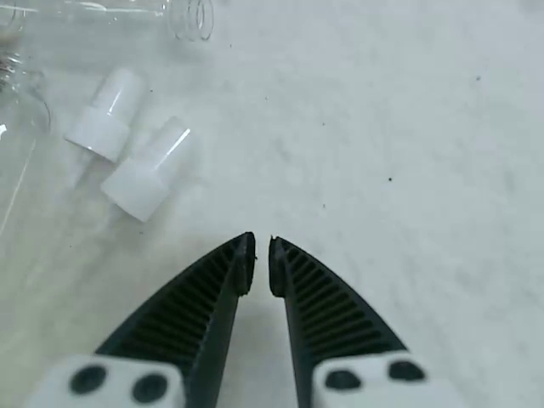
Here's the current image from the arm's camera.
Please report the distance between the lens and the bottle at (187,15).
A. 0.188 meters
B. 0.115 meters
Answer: A
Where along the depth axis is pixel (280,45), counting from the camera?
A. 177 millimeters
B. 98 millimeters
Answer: A
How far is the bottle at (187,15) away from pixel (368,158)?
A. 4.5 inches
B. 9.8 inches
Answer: A
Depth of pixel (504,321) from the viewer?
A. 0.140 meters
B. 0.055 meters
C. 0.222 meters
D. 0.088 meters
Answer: A
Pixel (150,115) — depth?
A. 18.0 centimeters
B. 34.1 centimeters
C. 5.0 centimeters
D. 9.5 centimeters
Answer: A
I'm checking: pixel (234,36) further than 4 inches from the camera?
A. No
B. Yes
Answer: B
